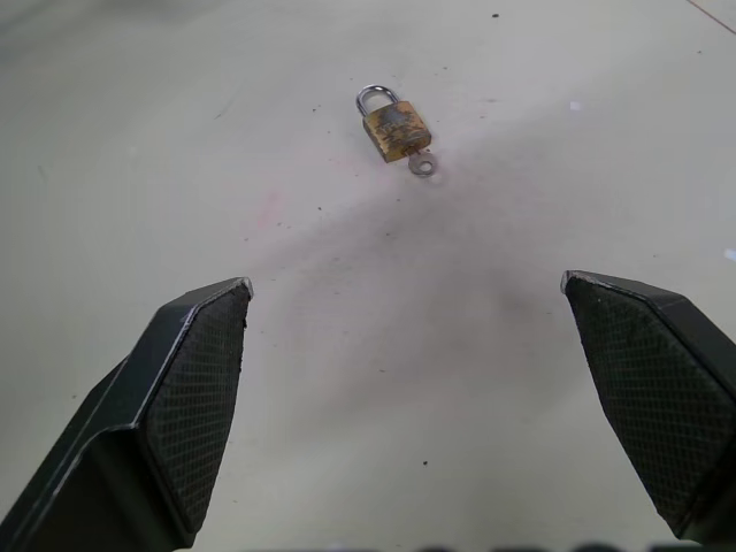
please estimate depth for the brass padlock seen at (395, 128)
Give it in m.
0.203 m
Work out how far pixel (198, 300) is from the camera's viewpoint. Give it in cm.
7.7 cm
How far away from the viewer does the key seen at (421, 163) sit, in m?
0.204 m
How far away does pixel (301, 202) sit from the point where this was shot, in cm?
19.9 cm
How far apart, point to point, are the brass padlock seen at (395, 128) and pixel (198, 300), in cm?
15.0 cm
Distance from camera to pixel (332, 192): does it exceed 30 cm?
no
